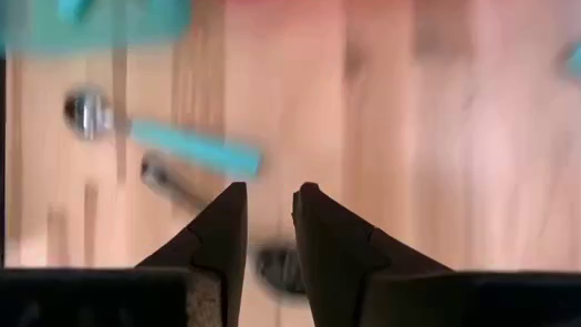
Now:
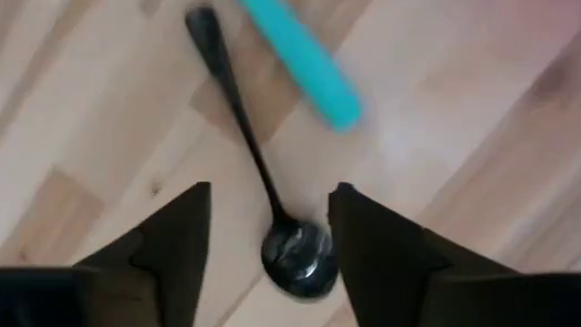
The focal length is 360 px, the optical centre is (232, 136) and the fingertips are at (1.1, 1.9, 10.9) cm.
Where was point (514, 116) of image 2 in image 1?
[346, 96]
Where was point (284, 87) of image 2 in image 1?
[213, 175]
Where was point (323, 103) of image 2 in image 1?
[236, 170]
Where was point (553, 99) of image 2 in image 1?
[361, 70]
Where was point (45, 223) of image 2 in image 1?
out of view
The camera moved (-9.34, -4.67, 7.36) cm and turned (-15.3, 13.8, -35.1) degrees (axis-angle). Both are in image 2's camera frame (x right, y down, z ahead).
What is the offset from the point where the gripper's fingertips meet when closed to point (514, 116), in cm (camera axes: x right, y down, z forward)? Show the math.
In image 1: (346, 96)
Lens distortion: small
With the camera's turn undone = (346, 96) rotated by (15.3, -13.8, 35.1) degrees = (294, 53)
Disparity in x = 294 - 514 = -220 px
Pixels from centre = 294 - 232 = 62 px
Depth = (focal length · move right - pixels from centre · move ahead) / disparity = (360 · (-9.34) - 62 · 7.36) / (-220) = (-3362.4 - 456.32) / (-220) = -3818.72 / (-220) = 17.4 cm
Right of the camera ≈ 13.8 cm
Down from the camera ≈ -0.9 cm
Offset = (right, down, depth) - fingertips = (13.8, -0.9, 17.4) - (1.1, 1.9, 10.9) = (12.7, -2.8, 6.5) cm
Between the fingers? no
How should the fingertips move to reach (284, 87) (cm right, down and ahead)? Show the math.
In image 1: (213, 175)
Lens distortion: small
With the camera's turn undone = (213, 175) rotated by (15.3, -13.8, 35.1) degrees = (137, 37)
Disparity in x = 137 - 284 = -147 px
Pixels from centre = 137 - 232 = -95 px
Depth = (focal length · move right - pixels from centre · move ahead) / disparity = (360 · (-9.34) - (-95) · 7.36) / (-147) = (-3362.4 - (-699.2)) / (-147) = -2663.2 / (-147) = 18.1 cm
Right of the camera = (x - centre x) · depth / focal length = (284 - 232) · 18.1 / 360 = 2.6 cm
Down from the camera = (y - centre y) · depth / focal length = (87 - 136) · 18.1 / 360 = -2.5 cm
Offset = (right, down, depth) - fingertips = (2.6, -2.5, 18.1) - (1.1, 1.9, 10.9) = (1.5, -4.4, 7.2) cm
Between the fingers? no
